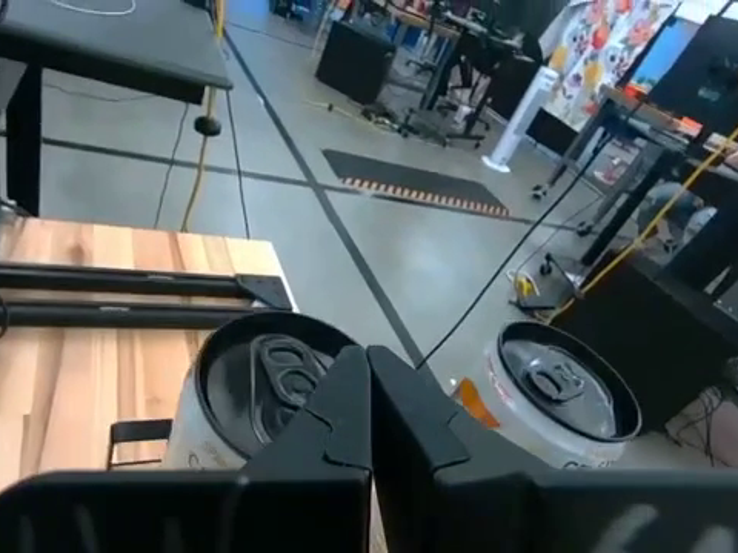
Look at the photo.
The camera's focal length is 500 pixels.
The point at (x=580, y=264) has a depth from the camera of 309.0 centimeters.
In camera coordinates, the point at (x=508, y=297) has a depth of 272.2 centimeters.
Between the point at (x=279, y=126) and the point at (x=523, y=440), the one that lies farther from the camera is the point at (x=279, y=126).
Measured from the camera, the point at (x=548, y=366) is 18.6 centimeters away.
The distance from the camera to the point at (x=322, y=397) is 7.8 centimeters.
